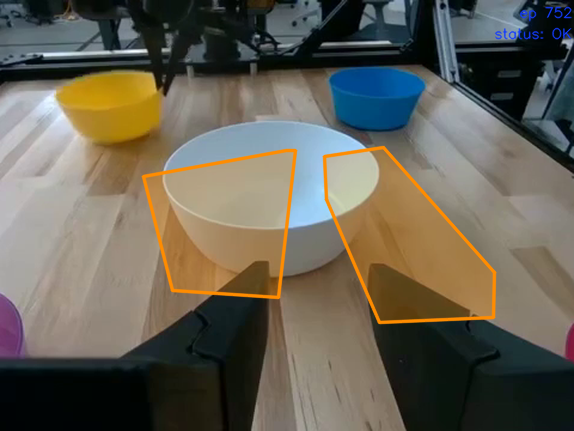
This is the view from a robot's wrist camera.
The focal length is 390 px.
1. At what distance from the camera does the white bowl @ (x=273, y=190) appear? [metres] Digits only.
0.364
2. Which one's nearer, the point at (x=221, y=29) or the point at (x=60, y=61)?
point at (x=221, y=29)
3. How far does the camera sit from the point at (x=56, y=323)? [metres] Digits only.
0.252
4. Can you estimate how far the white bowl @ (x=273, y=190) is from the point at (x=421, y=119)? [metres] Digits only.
0.265
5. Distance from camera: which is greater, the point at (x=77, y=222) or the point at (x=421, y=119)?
point at (x=421, y=119)
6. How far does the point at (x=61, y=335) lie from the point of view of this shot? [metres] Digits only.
0.244
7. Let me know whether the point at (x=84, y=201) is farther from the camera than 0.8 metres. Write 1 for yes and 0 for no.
0
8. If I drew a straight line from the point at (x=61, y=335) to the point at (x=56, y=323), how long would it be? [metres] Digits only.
0.012
